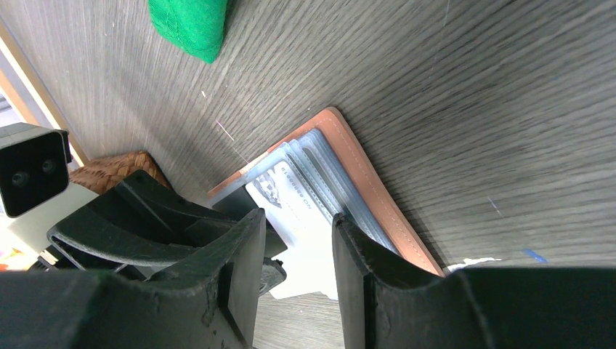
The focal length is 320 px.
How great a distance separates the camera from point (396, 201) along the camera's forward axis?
0.448 ft

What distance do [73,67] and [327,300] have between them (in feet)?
1.08

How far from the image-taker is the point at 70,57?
0.30 m

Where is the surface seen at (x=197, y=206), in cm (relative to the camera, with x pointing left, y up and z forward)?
(7.3, -1.9, 21.4)

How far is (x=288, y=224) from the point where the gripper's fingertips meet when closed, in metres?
0.03

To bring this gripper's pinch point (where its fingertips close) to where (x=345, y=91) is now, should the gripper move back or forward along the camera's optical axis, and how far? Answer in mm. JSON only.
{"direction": "back", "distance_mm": 27}

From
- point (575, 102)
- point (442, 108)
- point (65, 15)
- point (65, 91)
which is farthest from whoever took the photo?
point (65, 91)

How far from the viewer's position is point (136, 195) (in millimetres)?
202

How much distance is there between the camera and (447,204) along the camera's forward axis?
121 millimetres

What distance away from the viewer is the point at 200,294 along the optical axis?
0.06 meters

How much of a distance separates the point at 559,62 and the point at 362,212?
8.5cm

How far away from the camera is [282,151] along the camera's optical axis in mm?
148

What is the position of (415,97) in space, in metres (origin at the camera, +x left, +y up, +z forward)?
(-0.037, 0.027, 0.105)

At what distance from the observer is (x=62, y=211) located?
193 millimetres

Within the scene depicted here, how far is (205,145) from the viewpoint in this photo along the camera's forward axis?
222 mm

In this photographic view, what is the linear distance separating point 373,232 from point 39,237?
7.23 inches

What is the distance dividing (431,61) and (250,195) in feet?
0.41

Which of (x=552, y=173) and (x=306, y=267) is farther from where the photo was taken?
(x=306, y=267)

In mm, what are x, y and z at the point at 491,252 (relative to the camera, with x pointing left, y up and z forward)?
(-72, -28, 120)

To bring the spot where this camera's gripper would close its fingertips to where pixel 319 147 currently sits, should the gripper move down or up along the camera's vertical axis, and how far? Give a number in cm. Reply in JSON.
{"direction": "up", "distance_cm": 3.1}

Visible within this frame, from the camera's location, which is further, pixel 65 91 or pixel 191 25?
pixel 65 91

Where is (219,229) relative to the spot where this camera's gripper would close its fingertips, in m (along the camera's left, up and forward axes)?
(0.051, -0.015, 0.052)

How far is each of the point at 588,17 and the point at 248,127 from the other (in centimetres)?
14.3

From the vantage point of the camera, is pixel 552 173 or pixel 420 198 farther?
pixel 420 198

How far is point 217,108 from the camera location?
18.6cm

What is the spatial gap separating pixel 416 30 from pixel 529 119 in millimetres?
41

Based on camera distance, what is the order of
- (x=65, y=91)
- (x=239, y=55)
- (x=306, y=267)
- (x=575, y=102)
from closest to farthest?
(x=575, y=102)
(x=239, y=55)
(x=306, y=267)
(x=65, y=91)
